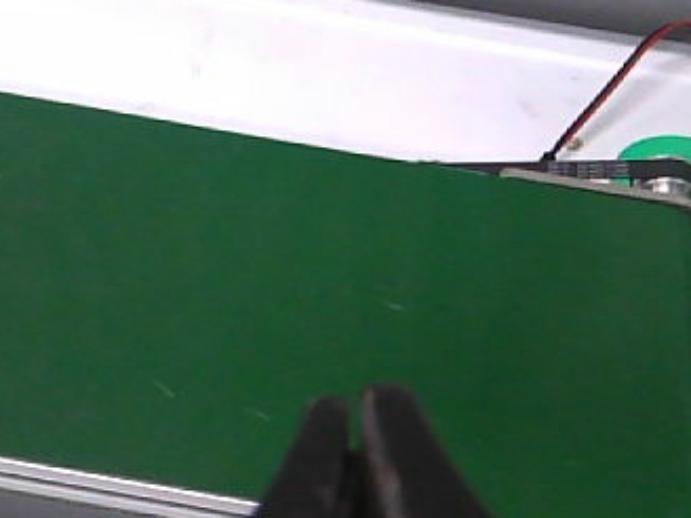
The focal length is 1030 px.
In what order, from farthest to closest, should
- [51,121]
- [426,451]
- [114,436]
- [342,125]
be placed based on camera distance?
[342,125]
[51,121]
[114,436]
[426,451]

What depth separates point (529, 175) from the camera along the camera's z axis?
409 millimetres

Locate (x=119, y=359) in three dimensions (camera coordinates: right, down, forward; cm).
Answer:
(-7.4, 3.2, 34.3)

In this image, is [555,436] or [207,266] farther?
[207,266]

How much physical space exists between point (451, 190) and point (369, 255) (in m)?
0.046

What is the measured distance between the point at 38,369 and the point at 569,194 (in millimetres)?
206

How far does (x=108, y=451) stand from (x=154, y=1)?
0.301m

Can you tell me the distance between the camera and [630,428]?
343 millimetres

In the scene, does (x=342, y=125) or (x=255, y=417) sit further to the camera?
(x=342, y=125)

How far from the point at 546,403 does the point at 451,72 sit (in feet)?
0.790

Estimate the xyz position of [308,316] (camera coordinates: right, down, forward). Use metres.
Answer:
(-0.013, 0.020, 0.359)

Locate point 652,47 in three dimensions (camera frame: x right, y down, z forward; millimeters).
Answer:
(169, -117, 566)

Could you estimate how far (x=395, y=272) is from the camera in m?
0.374

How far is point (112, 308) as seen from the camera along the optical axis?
0.353m

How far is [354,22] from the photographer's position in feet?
1.823

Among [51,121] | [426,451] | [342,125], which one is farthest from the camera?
[342,125]

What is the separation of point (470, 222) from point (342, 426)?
29.3 cm

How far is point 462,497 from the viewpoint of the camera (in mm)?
89

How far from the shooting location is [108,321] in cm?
35.0

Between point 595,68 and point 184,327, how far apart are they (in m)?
0.300

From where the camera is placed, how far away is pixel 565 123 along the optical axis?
52.2 cm

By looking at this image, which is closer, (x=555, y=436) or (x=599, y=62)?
(x=555, y=436)

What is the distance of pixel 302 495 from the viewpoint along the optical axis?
3.52 inches
